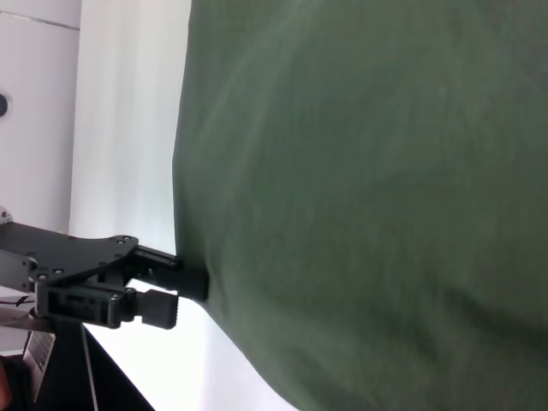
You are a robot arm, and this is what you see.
I'm trying to figure out how much farther back the spot at pixel (57,158) is than the spot at pixel (248,115). Any idea? No need to be exact. Answer: 21 in.
What's the straight distance from the spot at pixel (78,393) over to the spot at pixel (152,221)? No need to be exact. Answer: 55 in.
Which one is more in the foreground, the spot at pixel (37,48) or the spot at pixel (152,221)? Answer: The spot at pixel (152,221).
farther from camera: the spot at pixel (78,393) or the spot at pixel (42,66)? Answer: The spot at pixel (78,393).
depth of the spot at pixel (62,110)
No need to be exact. Answer: 33 in.
